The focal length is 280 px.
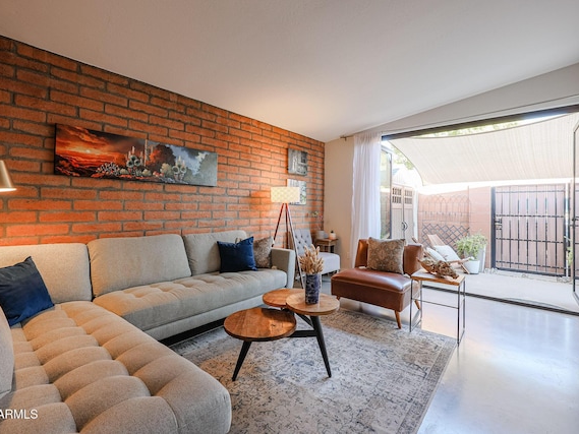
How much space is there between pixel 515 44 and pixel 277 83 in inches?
91.0

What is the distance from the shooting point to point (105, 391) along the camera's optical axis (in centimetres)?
102

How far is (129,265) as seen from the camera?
2454 mm

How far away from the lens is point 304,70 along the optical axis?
112 inches

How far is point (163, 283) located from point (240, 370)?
3.60 feet

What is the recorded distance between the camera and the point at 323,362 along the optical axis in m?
2.14

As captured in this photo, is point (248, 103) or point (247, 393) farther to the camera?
point (248, 103)

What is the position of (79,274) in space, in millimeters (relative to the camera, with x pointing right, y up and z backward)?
(-1623, -448, -2198)

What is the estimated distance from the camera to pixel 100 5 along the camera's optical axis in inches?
73.3

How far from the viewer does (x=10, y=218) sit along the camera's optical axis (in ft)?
7.07

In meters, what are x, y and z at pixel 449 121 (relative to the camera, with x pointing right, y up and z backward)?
(2.18, 1.31, -3.86)

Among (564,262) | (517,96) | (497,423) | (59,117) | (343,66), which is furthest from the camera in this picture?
(564,262)

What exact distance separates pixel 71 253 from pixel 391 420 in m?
2.50

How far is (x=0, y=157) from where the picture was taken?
2.10 metres

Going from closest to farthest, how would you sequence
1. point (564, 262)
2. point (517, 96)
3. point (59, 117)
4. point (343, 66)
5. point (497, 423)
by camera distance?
point (497, 423)
point (59, 117)
point (343, 66)
point (517, 96)
point (564, 262)

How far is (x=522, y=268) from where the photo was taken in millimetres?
5419

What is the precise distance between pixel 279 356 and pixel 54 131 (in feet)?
8.48

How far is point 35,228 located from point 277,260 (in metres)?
2.21

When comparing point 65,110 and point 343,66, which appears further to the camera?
point 343,66

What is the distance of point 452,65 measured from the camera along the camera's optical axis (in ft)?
9.66

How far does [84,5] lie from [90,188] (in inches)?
54.7

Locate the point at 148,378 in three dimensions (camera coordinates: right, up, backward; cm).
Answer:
(-56, -64, -113)

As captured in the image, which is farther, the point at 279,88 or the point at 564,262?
the point at 564,262
